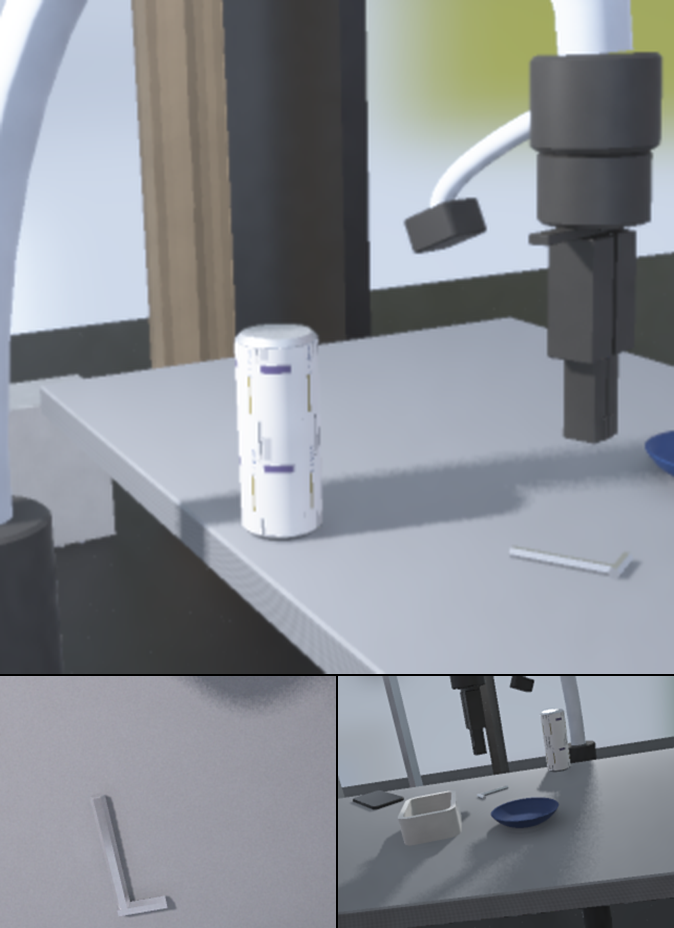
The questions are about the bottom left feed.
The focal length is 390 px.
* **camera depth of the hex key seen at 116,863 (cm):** 19.7
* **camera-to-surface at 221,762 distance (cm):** 19.5
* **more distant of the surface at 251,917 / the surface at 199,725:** surface at 251,917
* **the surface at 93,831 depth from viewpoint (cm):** 19.8
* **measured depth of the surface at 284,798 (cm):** 20.4
